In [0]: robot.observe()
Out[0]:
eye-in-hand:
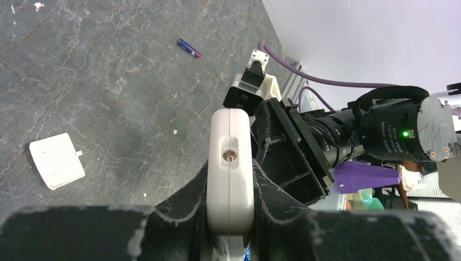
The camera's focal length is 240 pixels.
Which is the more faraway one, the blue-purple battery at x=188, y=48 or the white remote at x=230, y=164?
the blue-purple battery

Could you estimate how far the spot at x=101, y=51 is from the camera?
283 mm

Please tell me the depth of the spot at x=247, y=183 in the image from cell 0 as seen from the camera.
84 mm

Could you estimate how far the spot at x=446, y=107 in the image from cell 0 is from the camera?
205 mm

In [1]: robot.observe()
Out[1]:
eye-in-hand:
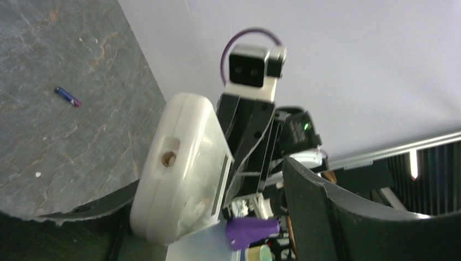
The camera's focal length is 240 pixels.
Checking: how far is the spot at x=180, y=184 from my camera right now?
78 mm

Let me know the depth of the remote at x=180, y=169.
79 mm

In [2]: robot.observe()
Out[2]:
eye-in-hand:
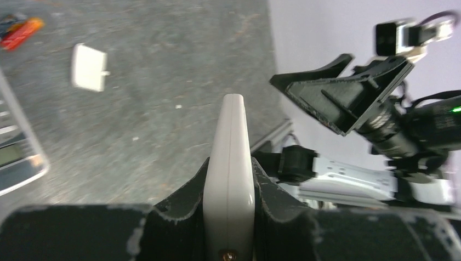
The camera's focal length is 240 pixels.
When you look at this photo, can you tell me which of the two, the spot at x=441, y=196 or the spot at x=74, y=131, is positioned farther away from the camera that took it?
the spot at x=441, y=196

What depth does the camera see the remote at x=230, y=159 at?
93 mm

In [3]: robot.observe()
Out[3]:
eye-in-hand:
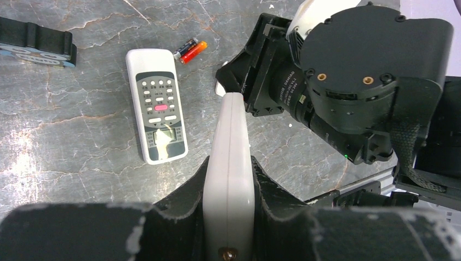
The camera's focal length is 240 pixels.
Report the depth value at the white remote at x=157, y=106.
276 mm

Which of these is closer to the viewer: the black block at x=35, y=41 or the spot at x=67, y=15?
the black block at x=35, y=41

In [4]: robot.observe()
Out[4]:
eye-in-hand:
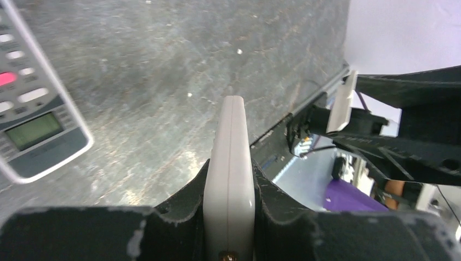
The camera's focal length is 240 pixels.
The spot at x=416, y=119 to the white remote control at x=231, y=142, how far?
201 mm

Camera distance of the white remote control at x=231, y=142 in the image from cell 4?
109 mm

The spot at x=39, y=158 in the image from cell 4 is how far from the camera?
156 mm

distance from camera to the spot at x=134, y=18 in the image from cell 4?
196 mm

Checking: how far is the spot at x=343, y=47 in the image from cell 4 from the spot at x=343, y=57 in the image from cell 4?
37 mm

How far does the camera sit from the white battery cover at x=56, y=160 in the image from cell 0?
233 mm

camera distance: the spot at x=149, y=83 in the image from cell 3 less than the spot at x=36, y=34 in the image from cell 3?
no

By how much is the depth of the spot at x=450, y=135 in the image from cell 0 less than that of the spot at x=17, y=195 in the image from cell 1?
96 mm

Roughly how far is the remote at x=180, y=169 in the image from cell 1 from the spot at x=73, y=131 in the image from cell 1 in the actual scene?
407 mm

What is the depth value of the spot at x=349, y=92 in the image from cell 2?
249 mm

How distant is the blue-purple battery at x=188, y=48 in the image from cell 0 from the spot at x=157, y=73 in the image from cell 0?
79 mm

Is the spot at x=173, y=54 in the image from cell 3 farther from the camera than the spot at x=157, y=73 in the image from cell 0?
no

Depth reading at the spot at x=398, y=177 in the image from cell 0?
763 mm

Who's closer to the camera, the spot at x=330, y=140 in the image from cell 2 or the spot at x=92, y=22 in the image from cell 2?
the spot at x=92, y=22 in the image from cell 2

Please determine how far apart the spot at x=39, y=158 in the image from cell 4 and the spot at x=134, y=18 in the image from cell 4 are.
128 mm

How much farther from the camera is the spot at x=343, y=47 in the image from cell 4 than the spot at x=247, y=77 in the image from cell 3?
393 mm

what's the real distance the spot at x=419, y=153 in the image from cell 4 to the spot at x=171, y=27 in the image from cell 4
233 mm

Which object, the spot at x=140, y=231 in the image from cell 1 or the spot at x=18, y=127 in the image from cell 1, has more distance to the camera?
the spot at x=18, y=127 in the image from cell 1

